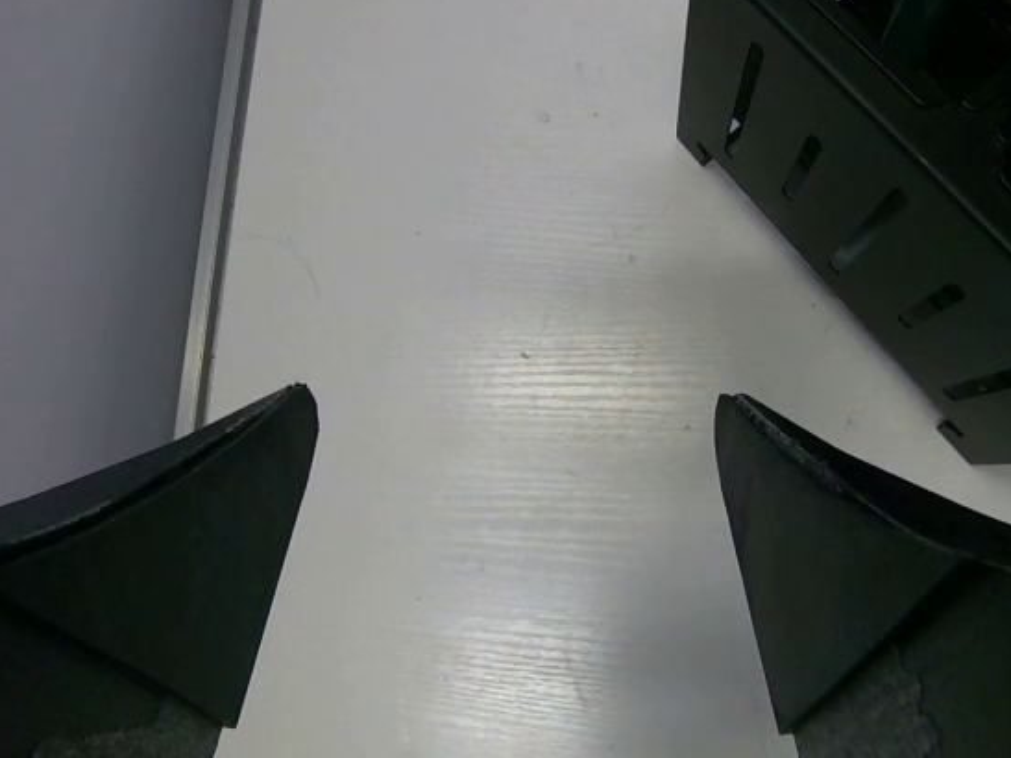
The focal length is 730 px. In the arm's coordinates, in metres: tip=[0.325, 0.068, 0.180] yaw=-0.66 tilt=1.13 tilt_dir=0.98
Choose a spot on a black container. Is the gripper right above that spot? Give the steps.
Black container: at (952, 185)
Where the gripper would land: (587, 455)
Offset right in the image ≈ 0.108 m
Offset up in the image ≈ 0.062 m
Image right, in the arm's axes = (cos(yaw), sin(yaw)) = (cos(-0.66), sin(-0.66)) = (0.790, -0.613)
Image up, in the arm's axes = (-sin(yaw), cos(yaw)) = (0.613, 0.790)
Move = offset right × image right + offset up × image up = 0.108 × (0.790, -0.613) + 0.062 × (0.613, 0.790) = (0.123, -0.017) m
Target = tip + move = (0.325, 0.068) + (0.123, -0.017) = (0.448, 0.051) m
Distance to move = √(0.123² + (-0.017)²) = 0.124 m
Lined up (within 0.02 m)? 0.124 ≥ 0.02, so no
